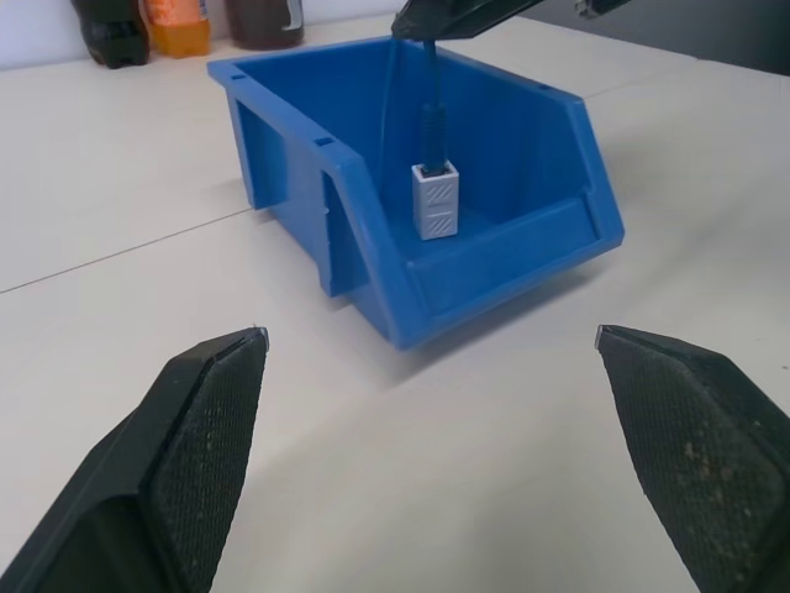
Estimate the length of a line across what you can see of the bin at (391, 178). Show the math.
True size: about 17.0 cm
Endpoints: (276, 216), (588, 115)
Size in pixels = sqrt((588 - 276)^2 + (216 - 115)^2) = 328 px
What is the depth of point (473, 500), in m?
0.163
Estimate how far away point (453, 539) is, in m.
0.154
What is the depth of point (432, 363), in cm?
21.5
